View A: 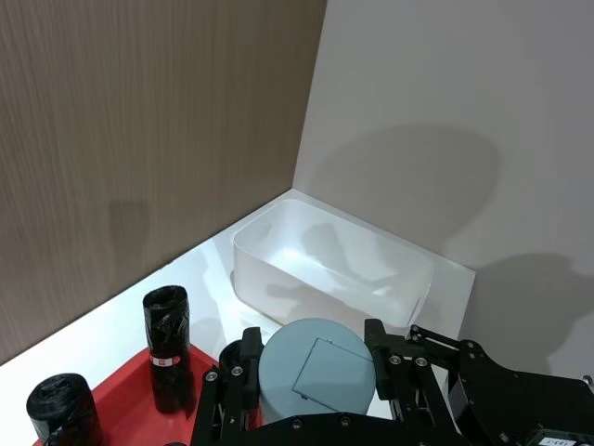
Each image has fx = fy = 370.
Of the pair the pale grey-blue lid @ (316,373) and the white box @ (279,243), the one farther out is the white box.
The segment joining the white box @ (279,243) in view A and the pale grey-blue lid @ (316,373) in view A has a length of 57.3 cm.
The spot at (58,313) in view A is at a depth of 50.6 cm.
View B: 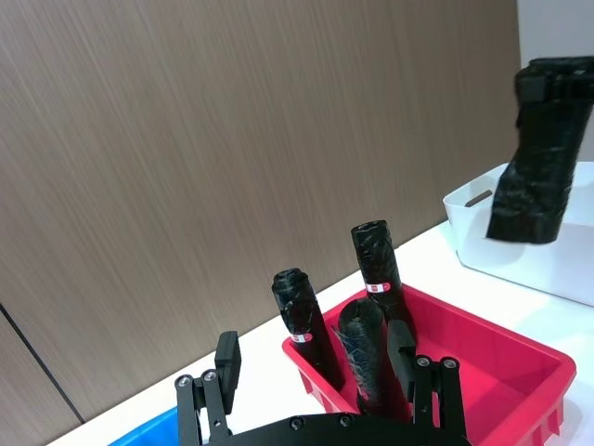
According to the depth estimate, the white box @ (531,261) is 47.4 cm from the camera.
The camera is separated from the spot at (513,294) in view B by 50.4 cm.
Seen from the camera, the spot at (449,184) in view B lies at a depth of 75.9 cm.
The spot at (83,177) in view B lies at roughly 46.7 cm from the camera.
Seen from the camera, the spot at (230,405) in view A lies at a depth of 14.7 cm.
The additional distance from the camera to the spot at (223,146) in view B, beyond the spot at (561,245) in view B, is 11.1 cm.
